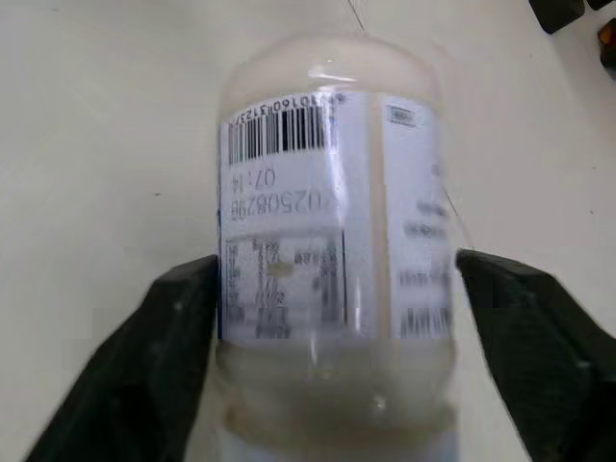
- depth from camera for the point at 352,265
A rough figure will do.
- Somewhere near 7cm.
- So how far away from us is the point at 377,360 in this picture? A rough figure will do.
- Roughly 7cm.
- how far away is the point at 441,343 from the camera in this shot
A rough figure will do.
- About 8cm from the camera.
